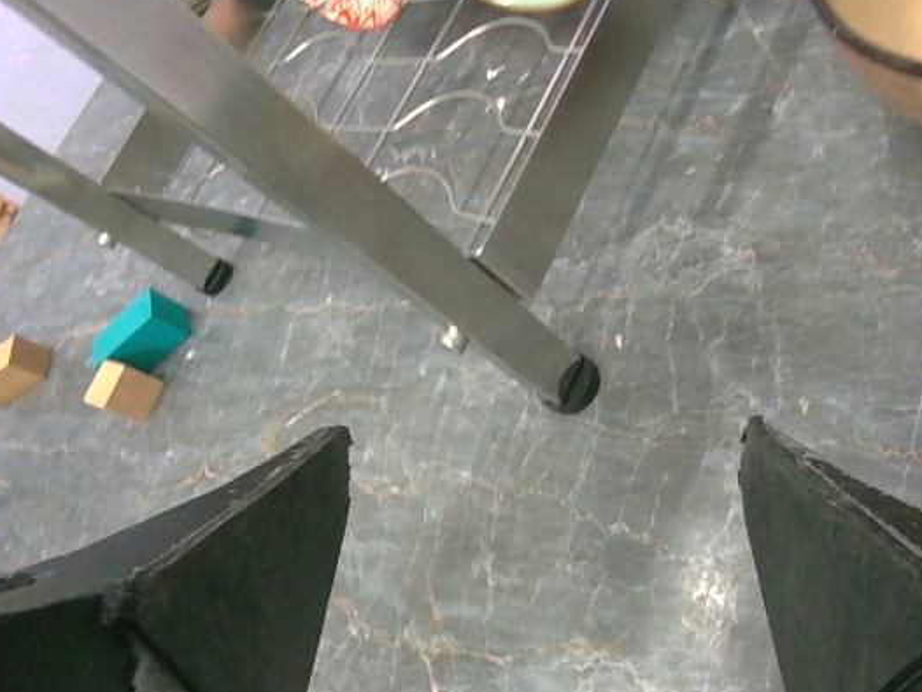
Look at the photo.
Viewing the camera frame through a mirror by mistake, on which side of the gripper would the teal block at (144, 335) seem to be, left or right? Answer: Right.
If the left and right halves of the photo were swapped, would the teal block at (144, 335) end up in the left half? Answer: No.
